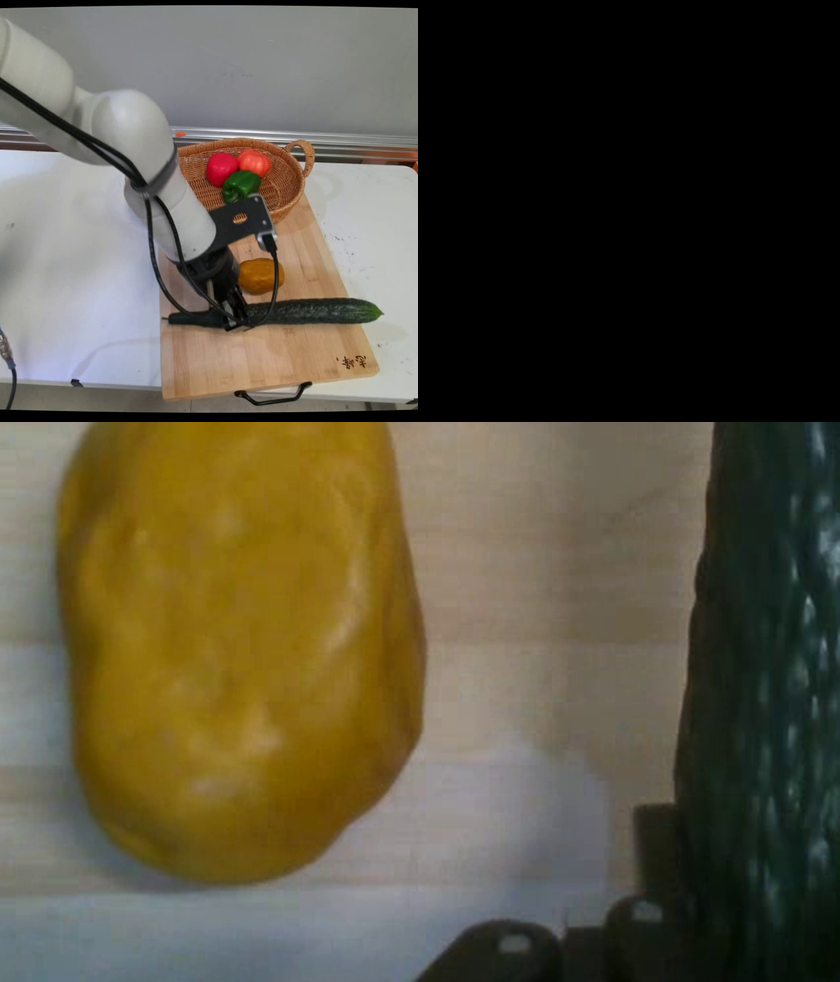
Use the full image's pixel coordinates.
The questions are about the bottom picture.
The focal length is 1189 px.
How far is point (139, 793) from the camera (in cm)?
18.5
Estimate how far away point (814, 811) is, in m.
0.158
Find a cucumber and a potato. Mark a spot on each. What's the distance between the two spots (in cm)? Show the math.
Cucumber: at (832, 574), depth ≈ 15.3 cm
Potato: at (241, 618), depth ≈ 18.7 cm
Gap across the image ≈ 8.5 cm
Depth gap = 18.7 - 15.3 = 3.4 cm
Total distance = sqrt(gap across the image^2 + depth gap^2) = sqrt(8.5^2 + 3.4^2) = 9.2 cm
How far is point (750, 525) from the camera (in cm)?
15.6
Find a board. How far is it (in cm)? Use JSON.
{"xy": [533, 435], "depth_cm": 24.9}
